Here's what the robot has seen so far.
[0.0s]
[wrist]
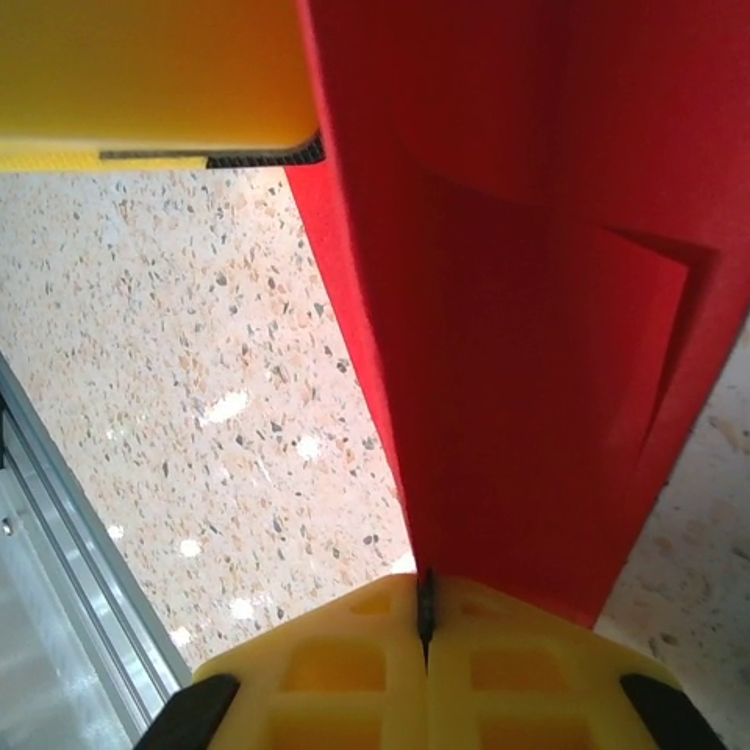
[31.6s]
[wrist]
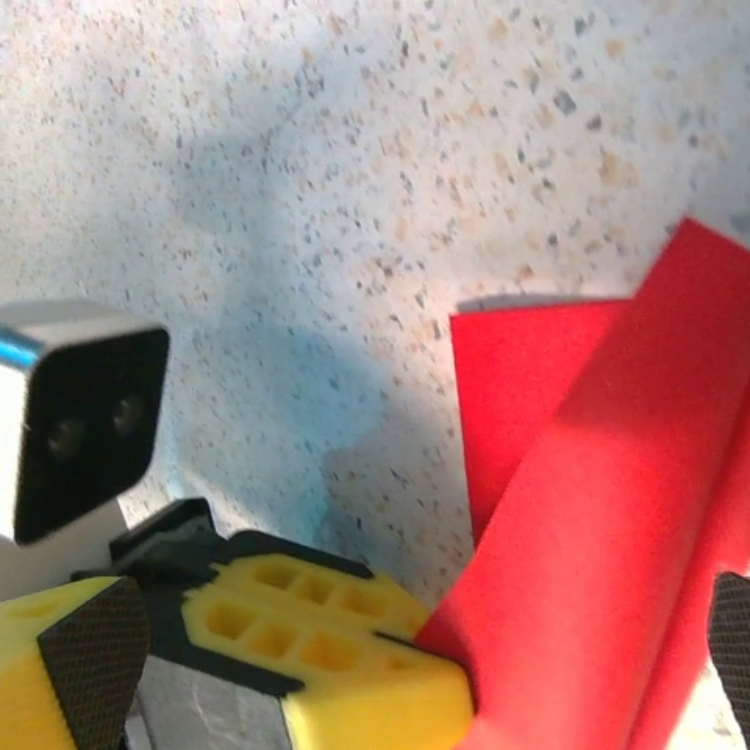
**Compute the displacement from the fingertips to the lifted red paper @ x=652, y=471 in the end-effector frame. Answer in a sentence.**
Relative to the jaws and in their own frame, the lifted red paper @ x=652, y=471 is 3.7 cm to the right, 1.5 cm up and 1.5 cm forward.

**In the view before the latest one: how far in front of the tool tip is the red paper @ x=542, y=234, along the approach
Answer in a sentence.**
The red paper @ x=542, y=234 lies ahead of the gripper tips, along the gripper axis, by 1.6 cm.

